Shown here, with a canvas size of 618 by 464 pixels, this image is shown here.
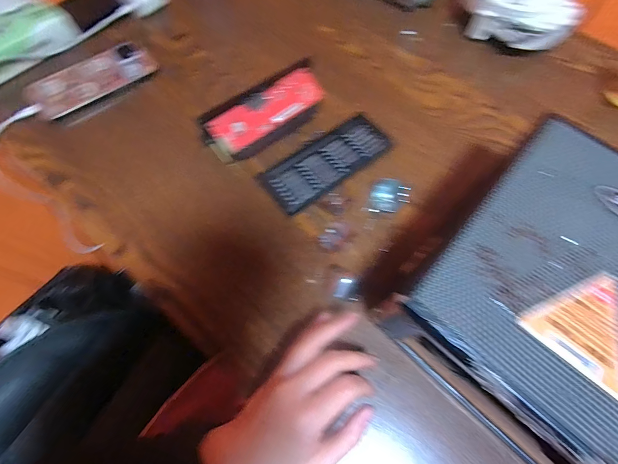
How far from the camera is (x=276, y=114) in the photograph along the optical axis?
0.351 m

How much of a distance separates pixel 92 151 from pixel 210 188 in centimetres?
15.4

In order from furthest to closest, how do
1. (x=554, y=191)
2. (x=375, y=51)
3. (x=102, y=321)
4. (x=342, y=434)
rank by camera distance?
1. (x=102, y=321)
2. (x=375, y=51)
3. (x=554, y=191)
4. (x=342, y=434)

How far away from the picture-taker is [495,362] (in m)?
0.203

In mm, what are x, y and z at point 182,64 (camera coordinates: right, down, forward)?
(-170, -224, 416)

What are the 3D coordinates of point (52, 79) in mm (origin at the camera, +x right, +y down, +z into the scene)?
(-317, -189, 385)

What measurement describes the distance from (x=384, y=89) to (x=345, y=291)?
273 millimetres

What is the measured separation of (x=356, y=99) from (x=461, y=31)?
0.218 metres

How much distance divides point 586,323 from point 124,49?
558mm

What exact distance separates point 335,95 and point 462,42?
233mm

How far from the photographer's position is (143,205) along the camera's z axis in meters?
0.340

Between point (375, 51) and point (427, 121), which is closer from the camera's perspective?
point (427, 121)

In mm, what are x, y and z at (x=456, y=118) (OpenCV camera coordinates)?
(189, -145, 401)

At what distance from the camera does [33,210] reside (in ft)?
2.302

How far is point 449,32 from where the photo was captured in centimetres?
46.2

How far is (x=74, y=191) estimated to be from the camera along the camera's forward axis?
35.1cm

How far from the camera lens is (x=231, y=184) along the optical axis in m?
0.352

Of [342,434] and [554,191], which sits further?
[554,191]

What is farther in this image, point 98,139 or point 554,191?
point 98,139

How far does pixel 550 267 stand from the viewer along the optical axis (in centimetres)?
22.9

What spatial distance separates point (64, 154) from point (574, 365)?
51.9 cm

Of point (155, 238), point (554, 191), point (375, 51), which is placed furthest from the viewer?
point (375, 51)

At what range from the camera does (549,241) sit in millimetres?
236
